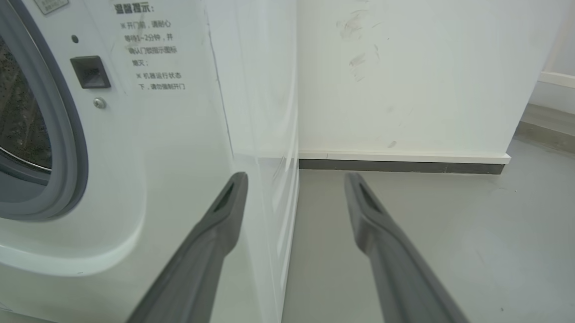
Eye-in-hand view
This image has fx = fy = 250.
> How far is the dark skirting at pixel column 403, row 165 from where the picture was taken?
83.6 cm
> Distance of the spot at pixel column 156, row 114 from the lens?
16.2 cm
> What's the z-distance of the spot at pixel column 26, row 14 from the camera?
15.7 cm
